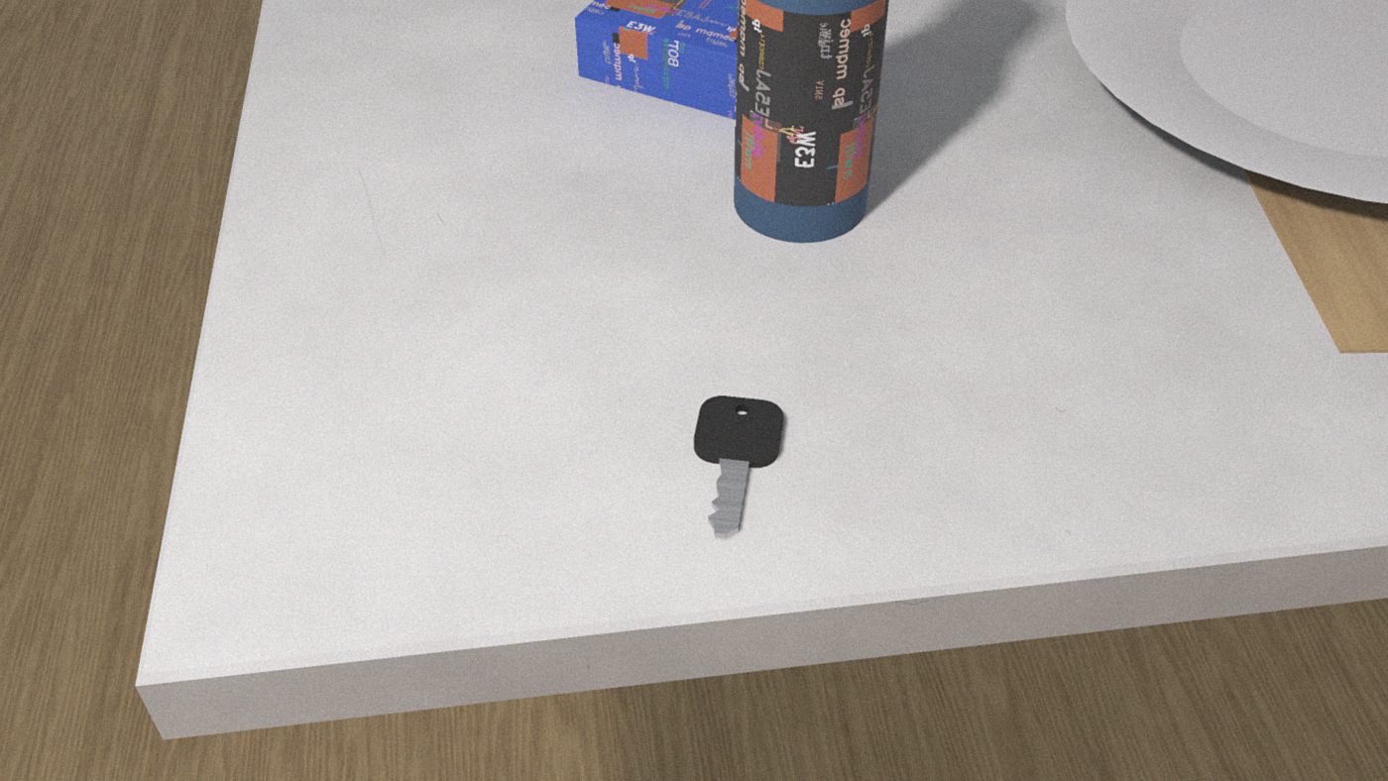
> For the spot at pixel (953, 760) and the spot at pixel (1062, 297), how much farther from the camera is the first? Report lengths in mm. Just the number.
822
> Measure the spot at pixel (1125, 538) to the key at (736, 450), straight line. Report lengths in mm. Just the number.
107
> Compare the depth of the spot at pixel (891, 18) and the key at (736, 450); which is closer to the camera?
key at (736, 450)
> Which one is farther, camera-wise: the spot at pixel (1125, 538) or the spot at pixel (139, 742)?
spot at pixel (139, 742)
> dist the spot at pixel (953, 760) to the spot at pixel (139, 742)? Report lengths in mm. Just the number.
757
> From the camera, how far is the spot at pixel (1193, 709)? Report lengths in mm. Just the number.
1290
> Find the distance between the spot at pixel (742, 16) and the camera. Report lengths in mm. Just the number.
409
